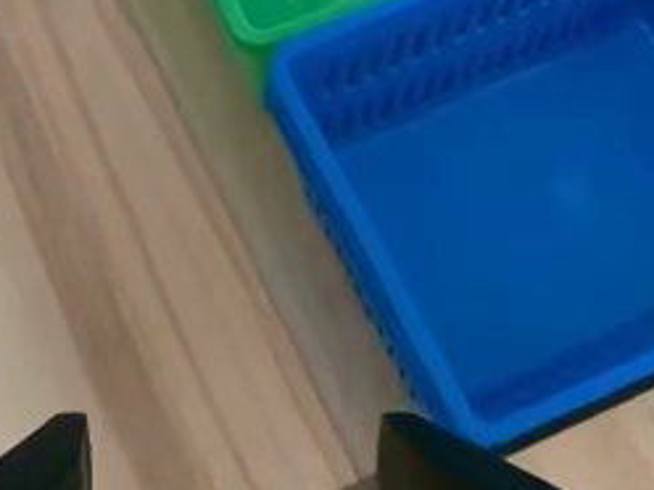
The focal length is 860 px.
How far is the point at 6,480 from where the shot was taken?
78mm

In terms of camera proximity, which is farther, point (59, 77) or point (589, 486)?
point (59, 77)

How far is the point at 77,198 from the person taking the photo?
439 mm

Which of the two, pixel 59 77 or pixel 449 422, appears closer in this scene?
pixel 449 422

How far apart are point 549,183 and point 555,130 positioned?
0.060 ft

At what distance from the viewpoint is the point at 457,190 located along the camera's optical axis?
28.4 centimetres

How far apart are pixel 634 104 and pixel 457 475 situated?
0.786 feet

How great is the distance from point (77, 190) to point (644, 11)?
27.2 cm

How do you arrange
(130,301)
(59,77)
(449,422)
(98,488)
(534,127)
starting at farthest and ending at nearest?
(59,77) > (130,301) > (98,488) > (534,127) > (449,422)

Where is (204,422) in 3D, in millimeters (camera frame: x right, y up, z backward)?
(-60, -87, -410)

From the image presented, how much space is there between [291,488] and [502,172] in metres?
0.20

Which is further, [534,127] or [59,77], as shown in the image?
[59,77]

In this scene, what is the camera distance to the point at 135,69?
46.9cm

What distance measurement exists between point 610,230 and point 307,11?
12.6 centimetres

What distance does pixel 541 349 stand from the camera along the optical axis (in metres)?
0.27

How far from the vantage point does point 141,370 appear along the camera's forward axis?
0.41 m

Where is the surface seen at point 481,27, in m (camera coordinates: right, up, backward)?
(0.043, 0.063, -0.266)

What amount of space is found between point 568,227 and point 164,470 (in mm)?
220

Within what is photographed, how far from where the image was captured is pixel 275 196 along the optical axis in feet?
0.98

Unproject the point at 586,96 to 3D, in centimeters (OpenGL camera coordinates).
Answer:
(8.1, 4.7, -30.1)

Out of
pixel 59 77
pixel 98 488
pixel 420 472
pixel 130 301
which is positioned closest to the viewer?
pixel 420 472

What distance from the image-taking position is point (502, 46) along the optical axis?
27.9 centimetres

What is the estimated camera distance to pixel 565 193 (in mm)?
289
